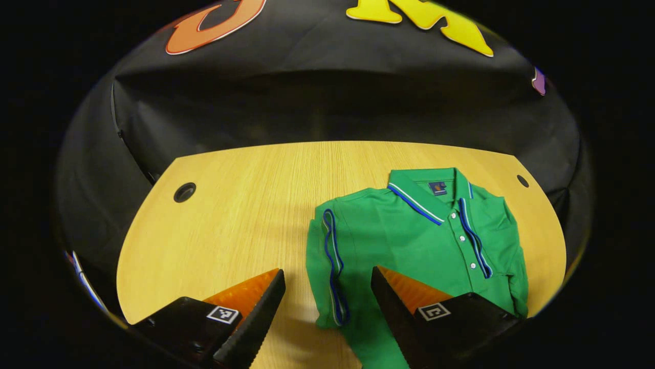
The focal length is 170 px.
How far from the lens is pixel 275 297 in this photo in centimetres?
9.6

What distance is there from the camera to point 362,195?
217mm

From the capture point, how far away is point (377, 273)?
0.12 meters

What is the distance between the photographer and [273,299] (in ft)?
0.30

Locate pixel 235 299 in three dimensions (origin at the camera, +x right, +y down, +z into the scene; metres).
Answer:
(-0.059, 0.084, 0.071)

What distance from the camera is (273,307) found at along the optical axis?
87 millimetres

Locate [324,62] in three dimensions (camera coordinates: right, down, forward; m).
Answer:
(-0.001, -0.223, 0.188)

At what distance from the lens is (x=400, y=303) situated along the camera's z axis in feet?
0.23

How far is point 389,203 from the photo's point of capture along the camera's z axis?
210 mm

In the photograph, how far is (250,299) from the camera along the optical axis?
0.247ft

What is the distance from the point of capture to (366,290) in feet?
0.45
